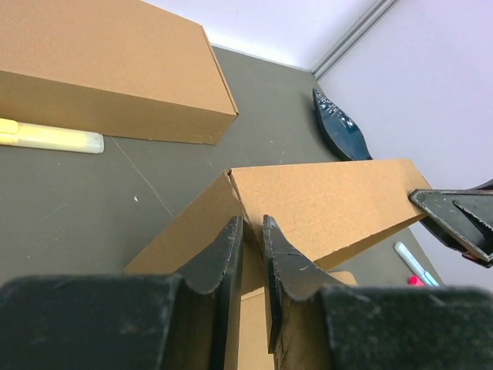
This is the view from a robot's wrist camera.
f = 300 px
Should the camera pan left to bring the pink cap @ [417, 283] to the centre of the shot? Format: JSON
Answer: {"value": "no"}
If you stood opposite the camera facing the lens, which side is the pink cap @ [417, 283] on, right or left? Format: JSON
Answer: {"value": "left"}
Suppose you stand behind the camera facing the same way. Which shoulder, left or right, is the box @ [125, 68] farther from? Format: JSON
Answer: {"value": "right"}
